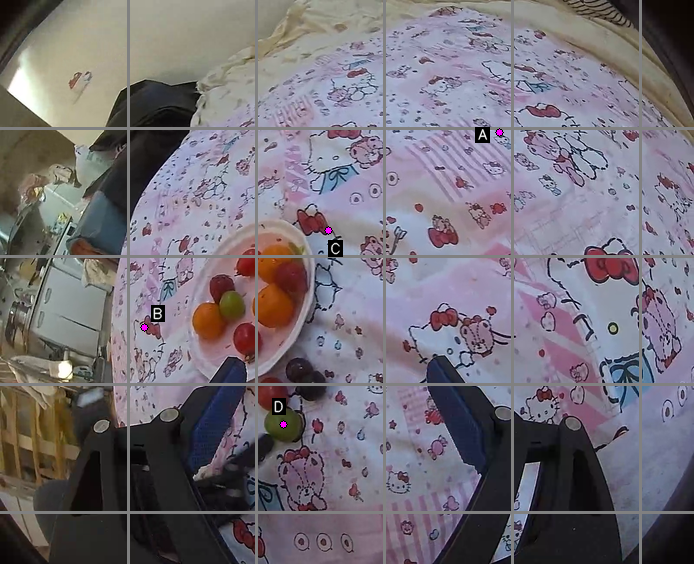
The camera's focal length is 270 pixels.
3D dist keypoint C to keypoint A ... 22.0 cm
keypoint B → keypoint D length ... 33.2 cm
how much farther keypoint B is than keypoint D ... 16.6 cm
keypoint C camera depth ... 27.9 cm
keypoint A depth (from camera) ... 21.0 cm
